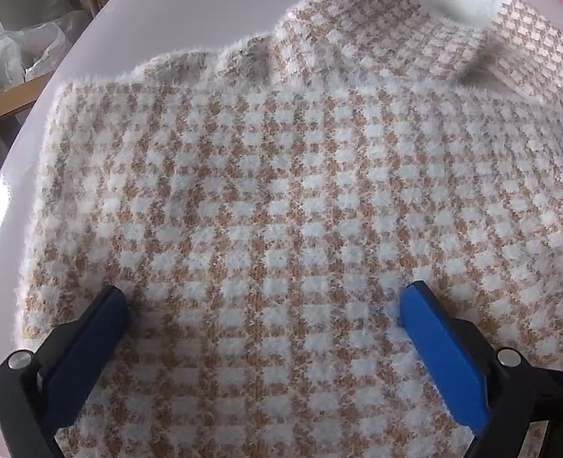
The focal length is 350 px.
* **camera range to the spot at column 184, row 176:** 13.3 cm.
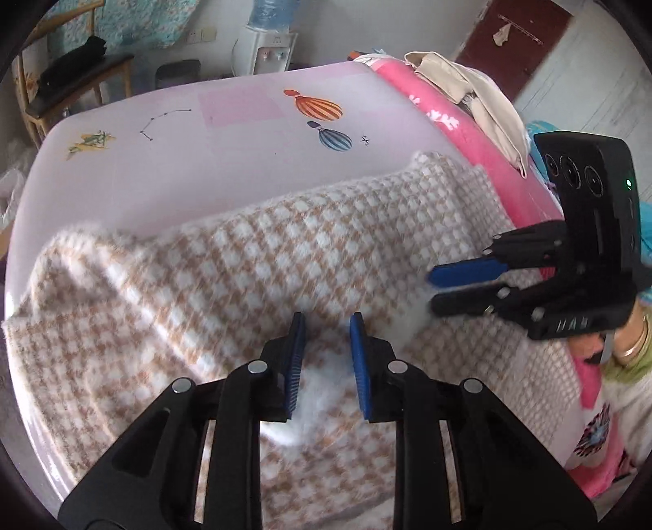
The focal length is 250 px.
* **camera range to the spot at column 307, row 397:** 10.7 cm.
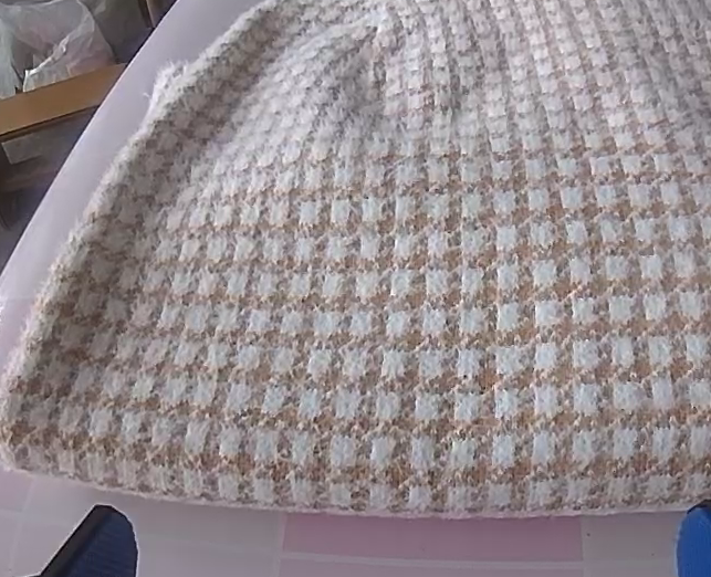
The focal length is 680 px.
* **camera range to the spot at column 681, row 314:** 18.4 cm.
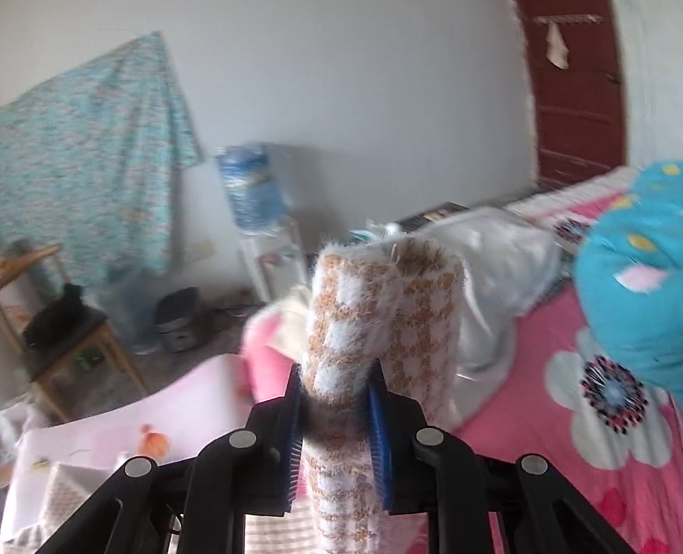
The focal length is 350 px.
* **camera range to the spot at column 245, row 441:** 7.1 cm.
